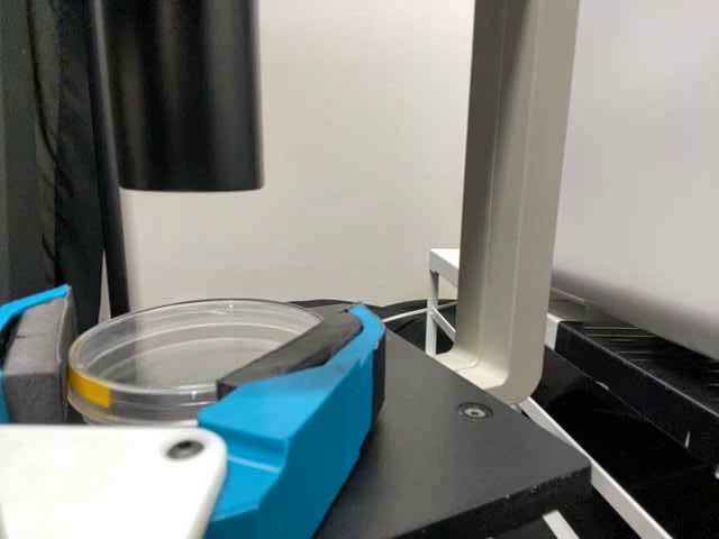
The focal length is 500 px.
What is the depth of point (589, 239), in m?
0.320
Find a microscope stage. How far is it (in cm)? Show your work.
Pixel: (449, 460)
Edge pixels: (370, 440), (560, 507)
Size in pixels = sqrt((560 - 370)^2 + (507 - 440)^2) = 201 px
Actual size ≈ 5.8 cm
Distance = focal length * actual size / size in pixels = 500 * 5.8 / 201 = 14.4 cm
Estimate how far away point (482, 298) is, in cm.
23.8
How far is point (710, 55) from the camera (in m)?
0.231
